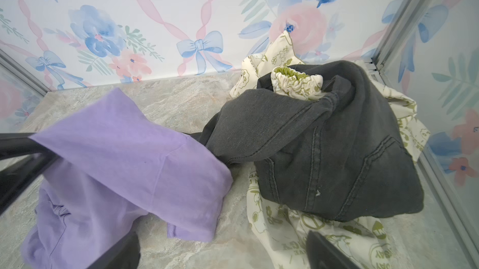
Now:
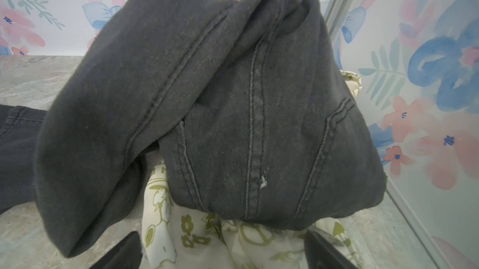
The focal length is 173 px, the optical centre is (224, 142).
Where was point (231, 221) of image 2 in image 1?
[294, 211]
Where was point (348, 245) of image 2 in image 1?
[381, 238]
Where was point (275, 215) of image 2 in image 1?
[324, 212]
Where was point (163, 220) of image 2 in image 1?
[261, 210]
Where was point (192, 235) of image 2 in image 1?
[271, 217]
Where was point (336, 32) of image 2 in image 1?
[411, 28]
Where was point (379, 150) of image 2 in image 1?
[442, 160]
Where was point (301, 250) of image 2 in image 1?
[341, 235]
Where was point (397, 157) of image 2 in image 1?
[462, 168]
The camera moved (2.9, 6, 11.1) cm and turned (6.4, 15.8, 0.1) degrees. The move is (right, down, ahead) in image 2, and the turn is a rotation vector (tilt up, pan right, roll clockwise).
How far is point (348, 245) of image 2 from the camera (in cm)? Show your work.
Match in image 1: (381, 238)
Lens distortion: small, but non-square pixels can throw off triangulation
Estimated depth ≈ 18.5 cm
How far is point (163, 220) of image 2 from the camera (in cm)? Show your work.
Match in image 1: (261, 210)
Lens distortion: small
With the camera's turn undone = (261, 210) rotated by (-6.4, -15.8, -0.1) degrees = (213, 232)
Shift in x = 213 - 163 = 50 px
Pixels from centre = 213 - 224 = -11 px
Depth = (focal length * move right - pixels from centre * move ahead) / shift = (173 * 2.9 - (-11) * 11.1) / 50 = (501.7 - (-122.1)) / 50 = 623.8 / 50 = 12.5 cm
